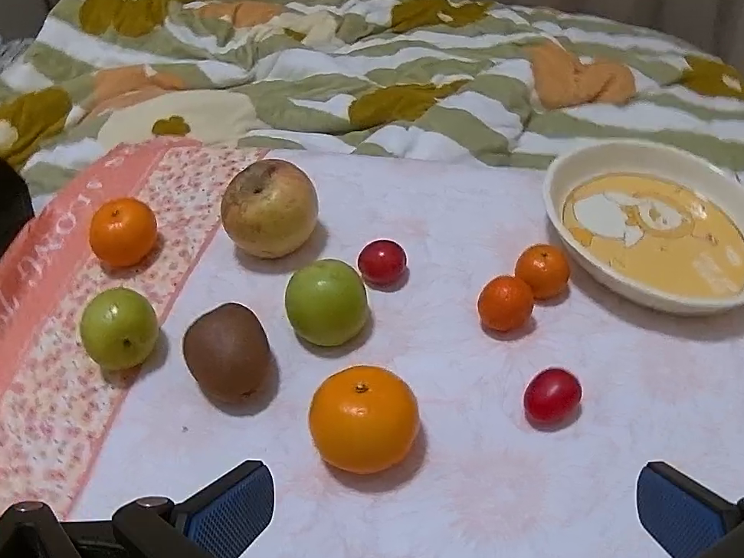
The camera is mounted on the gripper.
Query: depth of the bigger orange located at (364, 418)
(Unit: meters)
Result: 0.280
Query: depth of the smooth green apple located at (119, 327)
(Unit: meters)
Result: 0.315
Query: depth of the oval red tomato located at (550, 396)
(Unit: meters)
Result: 0.321
Query: depth of the pink cloth located at (519, 535)
(Unit: meters)
Result: 0.289
Query: depth of the rumpled striped quilt located at (320, 66)
(Unit: meters)
Result: 0.945
Query: depth of the small shiny red tomato located at (382, 263)
(Unit: meters)
Result: 0.384
Query: Does the bigger orange located at (364, 418) measure wider than 0.031 metres across?
Result: Yes
